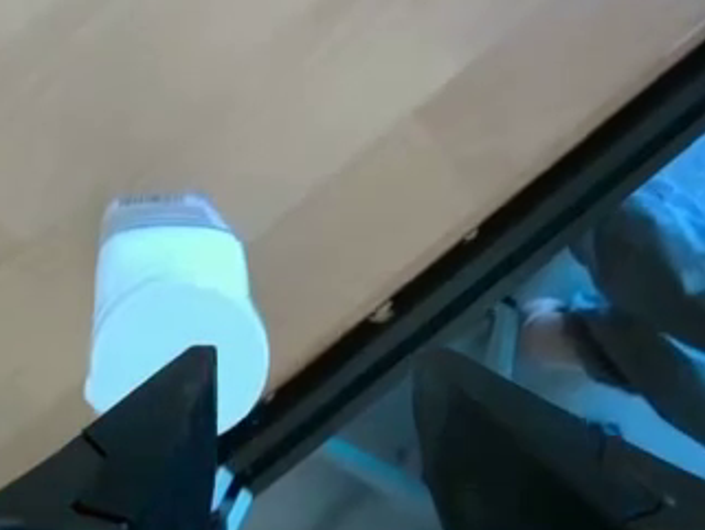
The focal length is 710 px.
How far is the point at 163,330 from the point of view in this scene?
14.8 centimetres

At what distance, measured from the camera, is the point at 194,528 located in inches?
3.23

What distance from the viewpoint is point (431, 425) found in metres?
0.091

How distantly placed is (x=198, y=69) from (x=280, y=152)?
0.037 meters

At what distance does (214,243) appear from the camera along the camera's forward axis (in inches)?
6.45

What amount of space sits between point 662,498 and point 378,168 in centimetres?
18.2

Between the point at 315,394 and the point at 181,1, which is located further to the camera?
the point at 315,394

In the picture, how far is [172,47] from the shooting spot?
0.669 feet

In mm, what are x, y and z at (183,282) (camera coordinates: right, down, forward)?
(-36, 4, 149)

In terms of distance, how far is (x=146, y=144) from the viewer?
21.0 cm

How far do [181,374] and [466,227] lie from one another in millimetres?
183

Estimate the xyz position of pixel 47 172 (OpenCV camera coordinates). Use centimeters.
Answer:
(-9.2, -2.8, 20.3)

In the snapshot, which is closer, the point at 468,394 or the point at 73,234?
the point at 468,394

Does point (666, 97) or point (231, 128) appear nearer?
point (231, 128)

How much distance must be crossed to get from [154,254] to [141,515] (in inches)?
4.23

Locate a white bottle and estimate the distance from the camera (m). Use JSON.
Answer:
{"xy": [170, 304], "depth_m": 0.147}

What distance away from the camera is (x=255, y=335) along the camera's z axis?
0.153 metres

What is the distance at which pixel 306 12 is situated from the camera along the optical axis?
8.45 inches
